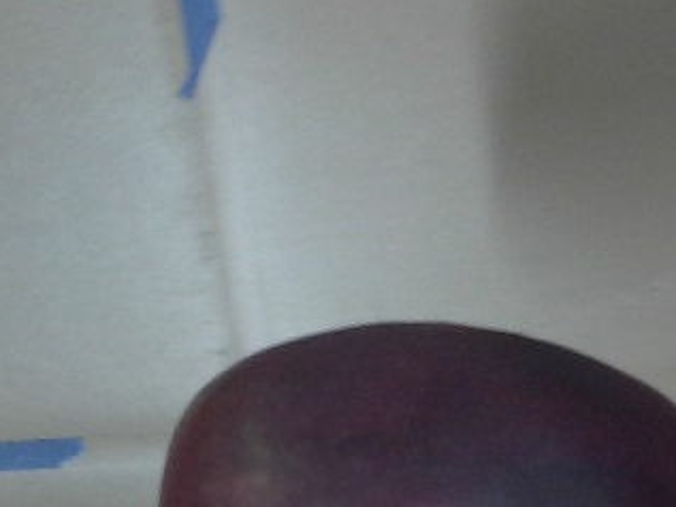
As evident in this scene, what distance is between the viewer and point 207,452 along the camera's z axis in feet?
0.403

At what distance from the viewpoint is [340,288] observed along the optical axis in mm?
259

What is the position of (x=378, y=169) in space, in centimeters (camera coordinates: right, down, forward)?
(1.0, -2.1, 24.5)

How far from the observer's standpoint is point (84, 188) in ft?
0.853

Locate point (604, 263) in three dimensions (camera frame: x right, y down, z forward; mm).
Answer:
(66, 2, 245)

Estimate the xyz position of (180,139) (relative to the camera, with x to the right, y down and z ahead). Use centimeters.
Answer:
(-4.0, -2.9, 25.1)

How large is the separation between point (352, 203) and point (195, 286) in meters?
0.050

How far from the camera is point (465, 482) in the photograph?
11.0cm

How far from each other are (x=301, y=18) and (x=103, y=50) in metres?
0.051

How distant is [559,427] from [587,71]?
0.134 m

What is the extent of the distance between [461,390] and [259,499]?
26mm

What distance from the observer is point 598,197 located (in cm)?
23.9

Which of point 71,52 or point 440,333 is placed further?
point 71,52

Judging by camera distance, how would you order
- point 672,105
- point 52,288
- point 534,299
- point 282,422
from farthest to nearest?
point 52,288
point 534,299
point 672,105
point 282,422

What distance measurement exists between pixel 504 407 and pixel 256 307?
15.6cm

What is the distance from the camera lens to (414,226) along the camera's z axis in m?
0.249

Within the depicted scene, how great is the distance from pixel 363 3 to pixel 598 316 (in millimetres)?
98

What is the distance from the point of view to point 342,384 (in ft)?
0.387

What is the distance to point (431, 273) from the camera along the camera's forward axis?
0.253 m

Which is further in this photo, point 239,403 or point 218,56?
point 218,56

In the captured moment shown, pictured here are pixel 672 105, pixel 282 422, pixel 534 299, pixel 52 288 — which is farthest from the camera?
pixel 52 288

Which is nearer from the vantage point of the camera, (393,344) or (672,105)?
(393,344)

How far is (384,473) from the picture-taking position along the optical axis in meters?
0.111
